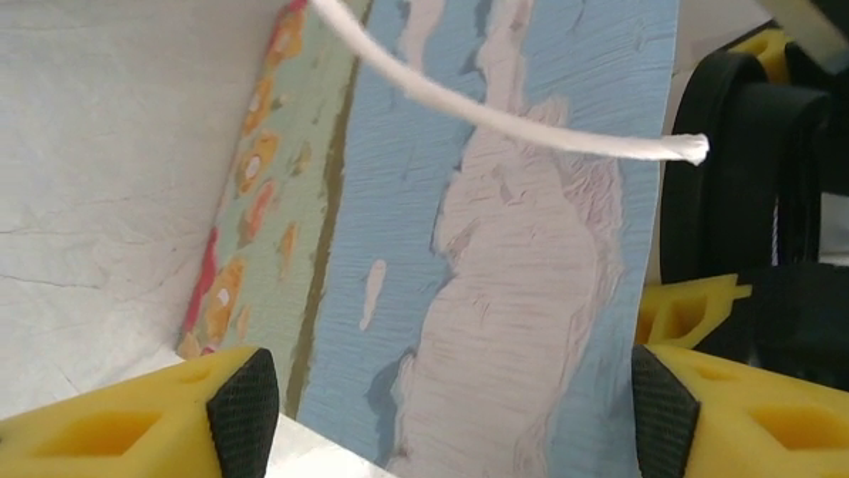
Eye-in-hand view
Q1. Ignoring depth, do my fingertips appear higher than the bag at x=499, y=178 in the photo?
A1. No

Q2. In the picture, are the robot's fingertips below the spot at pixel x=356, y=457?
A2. No

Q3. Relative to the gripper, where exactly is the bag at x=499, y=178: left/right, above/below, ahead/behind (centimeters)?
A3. Right: 1.2 cm / up: 1.2 cm / forward: 4.7 cm

